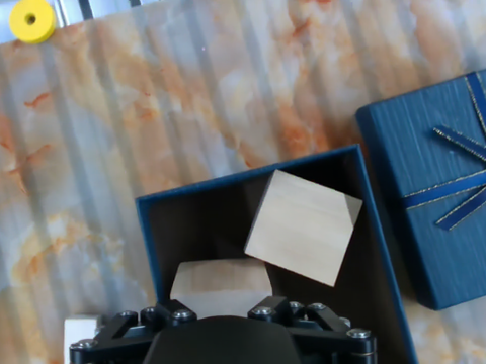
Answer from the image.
Please work out how wide the square block at pixel (x=306, y=218) is. Answer in cm. Reply in plain English.

Probably around 6.0cm.

If you measured straight from the square block at pixel (x=306, y=218) to the box at pixel (x=470, y=261) with a ruler, what would you get? Answer in cm. Reply in plain English.

About 12.3cm, straight-line.

How far is the square block at pixel (x=306, y=218) from where the picture was taken? Answer in cm. Reply in plain English.

Approximately 29.5cm.

